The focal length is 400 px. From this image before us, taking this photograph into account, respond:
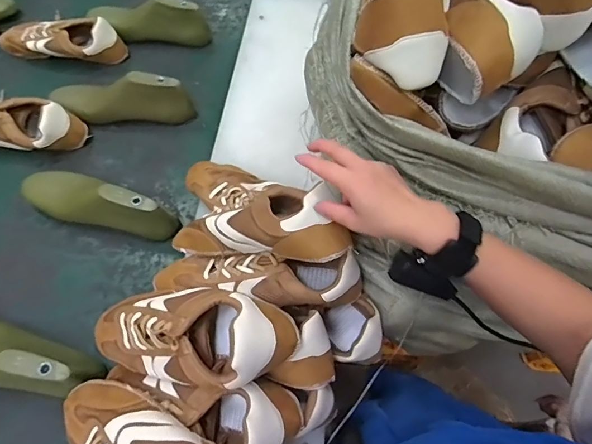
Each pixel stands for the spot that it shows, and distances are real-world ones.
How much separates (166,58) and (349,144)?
61.6cm

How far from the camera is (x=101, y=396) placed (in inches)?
18.45

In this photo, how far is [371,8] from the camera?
361 mm

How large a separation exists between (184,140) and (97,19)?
0.324 meters

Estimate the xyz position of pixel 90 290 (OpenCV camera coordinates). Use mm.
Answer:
(-335, 112, 672)

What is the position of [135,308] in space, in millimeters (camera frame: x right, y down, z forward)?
(-186, 101, 477)

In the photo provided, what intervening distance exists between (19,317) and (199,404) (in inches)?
15.36

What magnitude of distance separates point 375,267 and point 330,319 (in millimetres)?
103

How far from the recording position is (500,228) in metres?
0.421

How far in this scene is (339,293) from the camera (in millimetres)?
498

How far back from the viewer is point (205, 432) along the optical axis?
17.93 inches

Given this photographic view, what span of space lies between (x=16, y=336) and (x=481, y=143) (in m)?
0.695

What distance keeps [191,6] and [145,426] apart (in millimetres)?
817

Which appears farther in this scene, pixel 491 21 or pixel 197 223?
pixel 197 223

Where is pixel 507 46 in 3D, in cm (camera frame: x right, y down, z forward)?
(19.1, -15.9, 35.9)

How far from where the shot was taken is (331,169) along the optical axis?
407 millimetres

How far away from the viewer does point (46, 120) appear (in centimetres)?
74.0

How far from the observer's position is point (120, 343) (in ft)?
1.613

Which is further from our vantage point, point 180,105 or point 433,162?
point 180,105

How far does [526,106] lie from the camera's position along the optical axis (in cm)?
43.1

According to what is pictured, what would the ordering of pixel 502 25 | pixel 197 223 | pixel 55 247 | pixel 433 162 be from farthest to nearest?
pixel 55 247 > pixel 197 223 > pixel 433 162 > pixel 502 25

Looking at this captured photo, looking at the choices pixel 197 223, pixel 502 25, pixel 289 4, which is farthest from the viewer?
pixel 289 4
